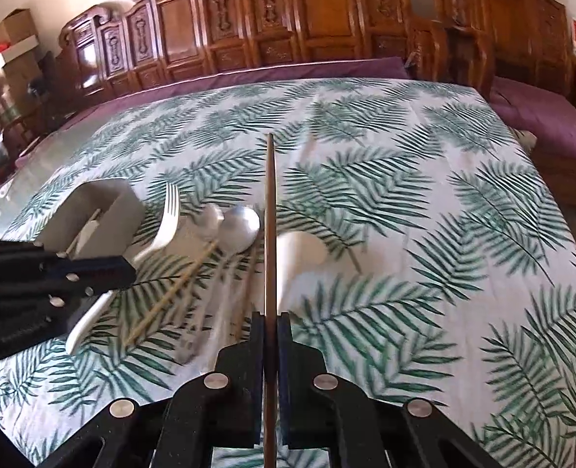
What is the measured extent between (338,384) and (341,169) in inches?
12.39

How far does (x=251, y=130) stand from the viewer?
0.470 meters

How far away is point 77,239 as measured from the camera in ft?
1.140

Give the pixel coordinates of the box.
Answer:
(100, 212)

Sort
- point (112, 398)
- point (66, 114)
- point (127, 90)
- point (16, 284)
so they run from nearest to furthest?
point (16, 284) → point (112, 398) → point (127, 90) → point (66, 114)

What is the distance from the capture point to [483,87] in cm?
58.1

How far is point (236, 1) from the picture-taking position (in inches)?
40.42

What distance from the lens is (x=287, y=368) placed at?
8.4cm

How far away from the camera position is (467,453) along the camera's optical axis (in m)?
0.047

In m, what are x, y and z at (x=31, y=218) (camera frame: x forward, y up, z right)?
(0.435, 0.039, -0.505)

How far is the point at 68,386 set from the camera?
0.665ft

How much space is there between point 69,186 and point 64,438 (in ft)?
1.594

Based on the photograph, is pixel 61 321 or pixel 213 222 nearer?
pixel 61 321

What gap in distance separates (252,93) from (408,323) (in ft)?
1.864

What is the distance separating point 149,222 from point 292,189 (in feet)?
0.592

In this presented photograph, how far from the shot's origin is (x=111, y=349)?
229 mm

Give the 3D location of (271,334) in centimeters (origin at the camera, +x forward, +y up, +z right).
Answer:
(11.1, -3.8, -0.6)

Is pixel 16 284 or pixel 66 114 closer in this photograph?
pixel 16 284
